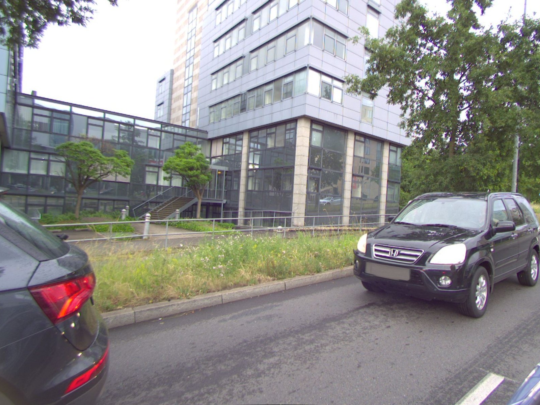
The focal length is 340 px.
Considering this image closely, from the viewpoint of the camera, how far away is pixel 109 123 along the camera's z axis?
2997 centimetres

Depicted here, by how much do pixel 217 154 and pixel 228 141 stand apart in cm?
233

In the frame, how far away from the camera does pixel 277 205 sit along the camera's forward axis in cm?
2626

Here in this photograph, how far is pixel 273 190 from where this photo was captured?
2672 centimetres

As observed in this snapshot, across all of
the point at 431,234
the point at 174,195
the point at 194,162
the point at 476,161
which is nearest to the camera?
the point at 431,234

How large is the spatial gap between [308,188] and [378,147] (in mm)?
9188

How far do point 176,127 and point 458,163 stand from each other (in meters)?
27.5

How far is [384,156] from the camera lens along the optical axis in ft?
98.1

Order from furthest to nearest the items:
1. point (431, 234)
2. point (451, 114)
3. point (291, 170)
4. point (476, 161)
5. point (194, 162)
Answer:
point (291, 170) → point (194, 162) → point (451, 114) → point (476, 161) → point (431, 234)

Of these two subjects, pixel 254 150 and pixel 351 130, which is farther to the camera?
pixel 254 150

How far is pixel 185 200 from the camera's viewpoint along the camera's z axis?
29978mm

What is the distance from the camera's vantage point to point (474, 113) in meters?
11.5

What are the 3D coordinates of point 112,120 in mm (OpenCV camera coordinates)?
(-13896, -6967, 29944)

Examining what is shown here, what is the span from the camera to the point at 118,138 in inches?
1415

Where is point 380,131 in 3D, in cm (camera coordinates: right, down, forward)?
(953, -588, 2844)

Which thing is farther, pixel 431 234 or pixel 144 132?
pixel 144 132

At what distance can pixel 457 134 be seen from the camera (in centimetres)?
1422

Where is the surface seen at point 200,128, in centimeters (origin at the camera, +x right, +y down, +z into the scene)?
(-770, -785, 3711)

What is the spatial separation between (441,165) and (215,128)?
25.5 meters

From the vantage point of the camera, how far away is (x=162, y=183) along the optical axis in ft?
109

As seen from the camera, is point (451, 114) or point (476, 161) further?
point (451, 114)

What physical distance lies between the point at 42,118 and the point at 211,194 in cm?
1458

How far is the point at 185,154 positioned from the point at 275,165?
7052mm
